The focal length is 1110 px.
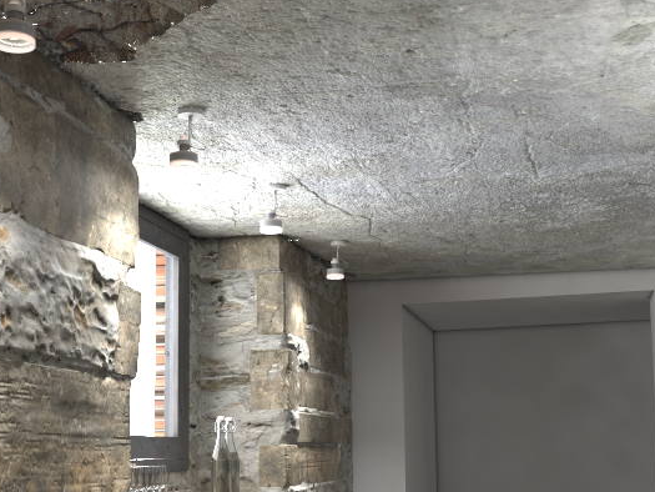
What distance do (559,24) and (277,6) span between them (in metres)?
0.61

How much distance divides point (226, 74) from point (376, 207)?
5.10ft

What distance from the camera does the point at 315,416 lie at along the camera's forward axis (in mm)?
4918

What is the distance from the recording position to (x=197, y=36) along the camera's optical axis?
2.45 m

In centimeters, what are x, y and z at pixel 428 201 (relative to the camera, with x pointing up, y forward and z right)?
(16, 407, 37)

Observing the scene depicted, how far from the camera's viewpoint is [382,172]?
12.0 feet

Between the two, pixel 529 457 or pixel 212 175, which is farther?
pixel 529 457

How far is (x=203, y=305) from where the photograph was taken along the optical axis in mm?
4629

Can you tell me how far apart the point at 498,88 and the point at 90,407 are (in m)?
1.28

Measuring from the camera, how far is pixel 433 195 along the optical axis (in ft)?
13.0

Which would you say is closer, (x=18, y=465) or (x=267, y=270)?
(x=18, y=465)

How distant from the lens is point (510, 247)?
501 centimetres

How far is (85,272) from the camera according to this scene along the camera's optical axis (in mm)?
2650

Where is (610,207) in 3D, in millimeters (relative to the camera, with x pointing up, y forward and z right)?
(144, 4210, 1078)

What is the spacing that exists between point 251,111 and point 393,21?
2.32 ft

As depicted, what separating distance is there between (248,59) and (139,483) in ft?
4.23

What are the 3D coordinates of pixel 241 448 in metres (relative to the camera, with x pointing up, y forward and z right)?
(-0.83, 4.49, -0.35)

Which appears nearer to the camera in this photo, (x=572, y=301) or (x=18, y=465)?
(x=18, y=465)

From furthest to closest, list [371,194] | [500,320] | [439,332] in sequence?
1. [439,332]
2. [500,320]
3. [371,194]

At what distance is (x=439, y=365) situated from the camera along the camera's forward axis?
23.3 feet

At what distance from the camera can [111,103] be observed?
9.54 ft

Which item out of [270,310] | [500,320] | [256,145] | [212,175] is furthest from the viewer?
[500,320]

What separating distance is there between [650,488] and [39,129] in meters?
5.26
